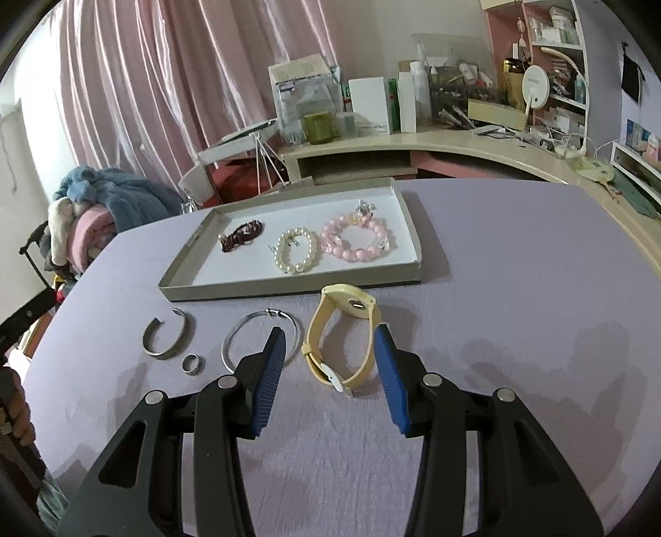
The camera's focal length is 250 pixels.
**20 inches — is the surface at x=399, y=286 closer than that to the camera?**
yes

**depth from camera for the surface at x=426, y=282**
9.0 inches or so.

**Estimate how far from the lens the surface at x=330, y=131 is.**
Around 26.9 inches.

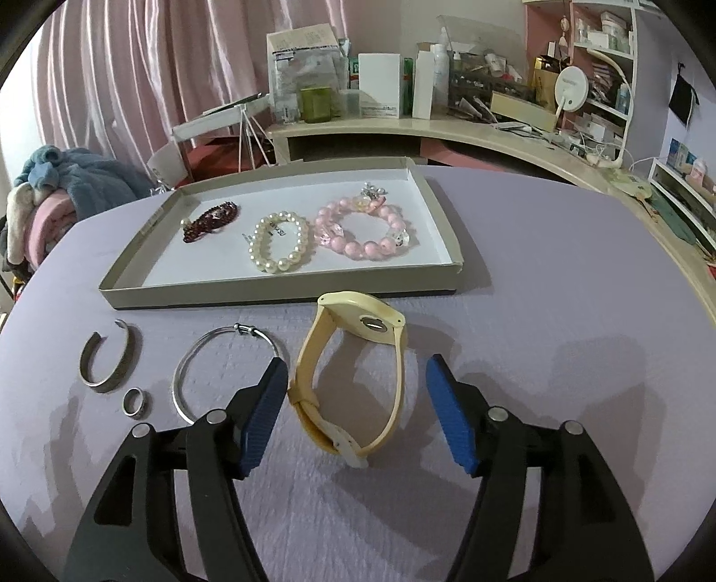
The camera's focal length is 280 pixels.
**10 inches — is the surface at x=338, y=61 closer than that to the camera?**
no

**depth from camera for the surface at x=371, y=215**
9.8 inches or so.

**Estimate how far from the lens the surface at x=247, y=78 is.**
Around 26.9 inches.

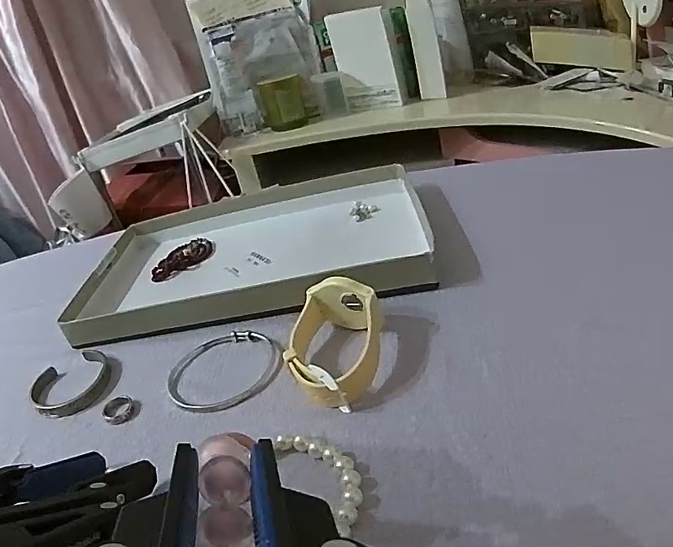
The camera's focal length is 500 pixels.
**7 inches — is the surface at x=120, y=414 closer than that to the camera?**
no

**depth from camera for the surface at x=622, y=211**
15.2 inches or so.

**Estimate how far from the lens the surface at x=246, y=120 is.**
Around 34.2 inches.

